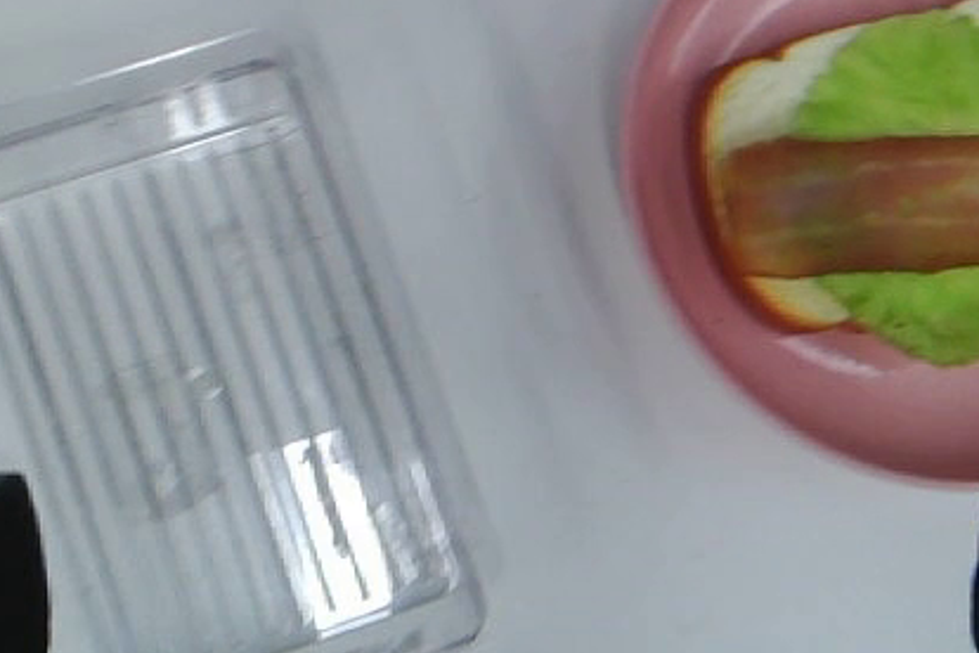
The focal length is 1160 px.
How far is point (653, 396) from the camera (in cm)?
40.0
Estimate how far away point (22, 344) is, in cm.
38.8
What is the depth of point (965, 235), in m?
0.382
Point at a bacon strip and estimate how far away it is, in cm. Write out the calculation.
Location: (923, 204)
Edge pixels: (914, 137), (917, 269)
Size in pixels = √((917 − 914)² + (269 − 137)²) = 132 px
True size ≈ 4.3 cm
Depth = focal length × true size / size in pixels = 1160 × 4.3 / 132 = 37.8 cm
